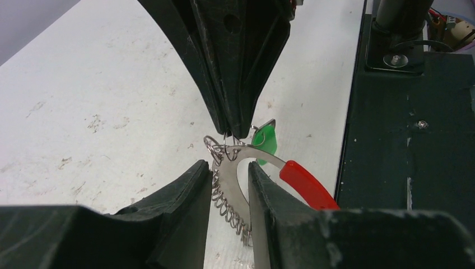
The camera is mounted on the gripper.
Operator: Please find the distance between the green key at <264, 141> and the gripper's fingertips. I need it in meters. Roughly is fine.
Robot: That's about 0.04 m.
